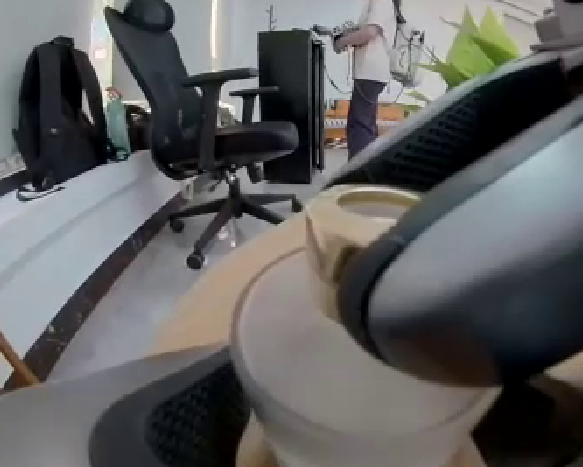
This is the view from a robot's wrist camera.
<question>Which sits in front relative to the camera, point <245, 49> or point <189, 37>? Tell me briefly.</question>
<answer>I'd say point <189, 37>.</answer>
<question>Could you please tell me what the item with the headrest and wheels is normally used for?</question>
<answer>Sitting on</answer>
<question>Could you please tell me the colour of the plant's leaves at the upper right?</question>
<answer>Light green</answer>
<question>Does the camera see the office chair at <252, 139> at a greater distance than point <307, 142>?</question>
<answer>No.</answer>
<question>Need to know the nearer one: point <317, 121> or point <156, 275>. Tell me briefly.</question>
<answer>Point <156, 275>, I think.</answer>
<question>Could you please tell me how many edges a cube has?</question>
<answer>Twelve edges</answer>
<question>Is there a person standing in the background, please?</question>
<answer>Yes, someone is standing in the background.</answer>
